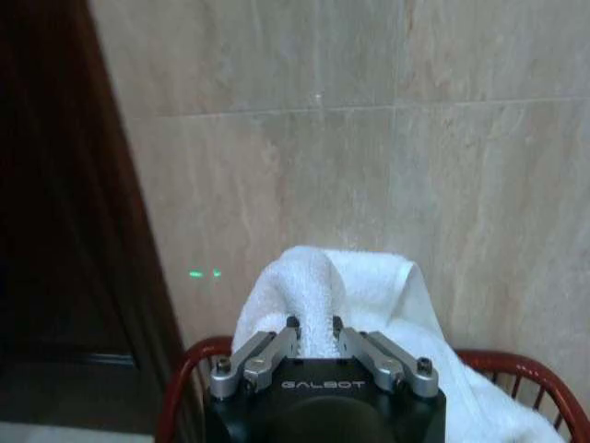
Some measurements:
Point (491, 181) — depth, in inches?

Point (491, 181) sits about 10.0 inches away.

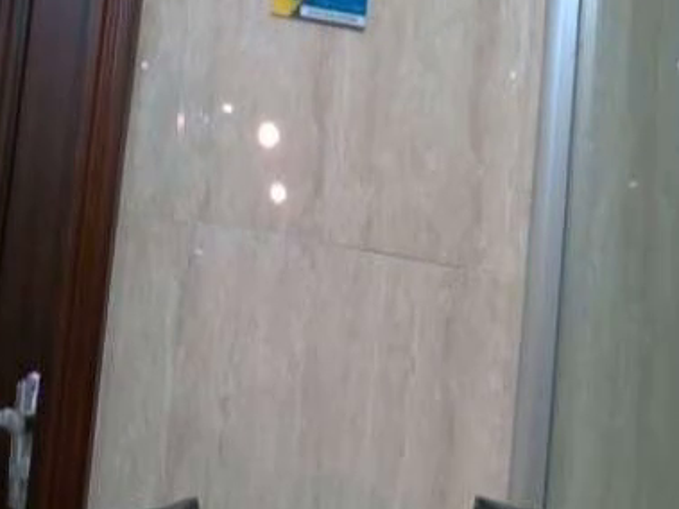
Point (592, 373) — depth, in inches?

Point (592, 373) sits about 27.4 inches away.

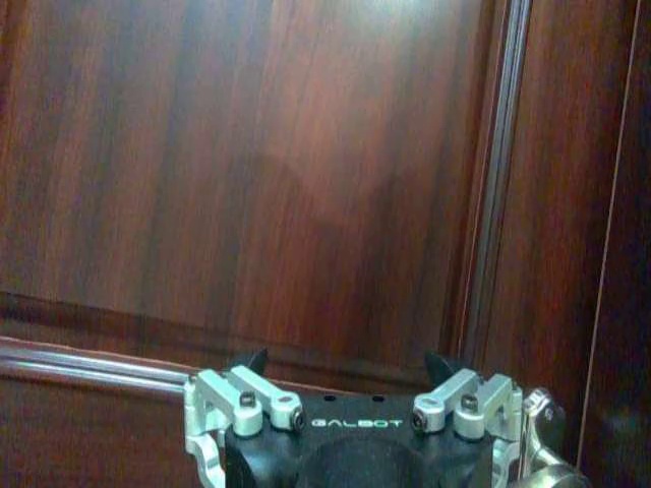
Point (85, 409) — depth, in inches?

Point (85, 409) sits about 10.2 inches away.

